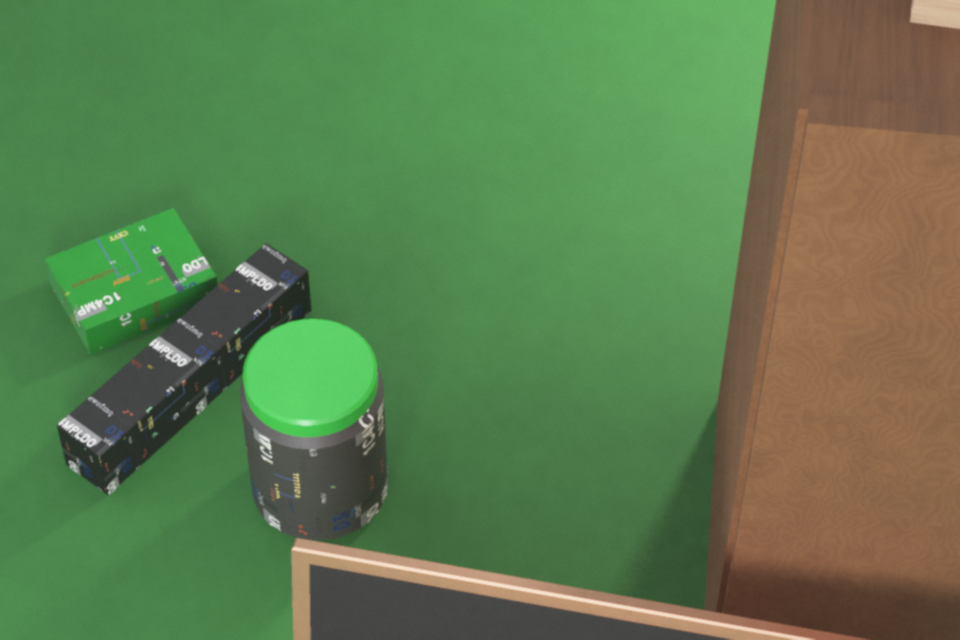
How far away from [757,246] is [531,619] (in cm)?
21.2

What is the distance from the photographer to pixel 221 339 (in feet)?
4.553

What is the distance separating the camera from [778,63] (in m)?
1.068

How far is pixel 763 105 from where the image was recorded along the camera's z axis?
117.5 centimetres

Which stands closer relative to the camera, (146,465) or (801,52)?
(801,52)

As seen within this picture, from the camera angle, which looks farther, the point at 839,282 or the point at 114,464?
the point at 114,464

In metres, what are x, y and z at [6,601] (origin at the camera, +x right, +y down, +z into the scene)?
(-0.276, 0.164, 1.320)

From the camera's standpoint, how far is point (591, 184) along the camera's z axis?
5.008 feet

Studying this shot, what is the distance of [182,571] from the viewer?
133.3 cm

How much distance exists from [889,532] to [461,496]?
34.5 cm

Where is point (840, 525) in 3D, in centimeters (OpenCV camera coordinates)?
(17.4, 9.9, 109.3)

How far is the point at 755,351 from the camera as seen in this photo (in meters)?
1.035

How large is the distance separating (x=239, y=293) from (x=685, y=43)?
40.0 centimetres

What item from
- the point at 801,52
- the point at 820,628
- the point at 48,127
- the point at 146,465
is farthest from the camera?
the point at 48,127

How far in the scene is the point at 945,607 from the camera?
1139mm

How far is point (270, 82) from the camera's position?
1.585 meters

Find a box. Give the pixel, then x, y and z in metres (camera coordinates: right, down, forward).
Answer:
(182, 369), at (-0.180, 0.030, 1.373)

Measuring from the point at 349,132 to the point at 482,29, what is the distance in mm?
136
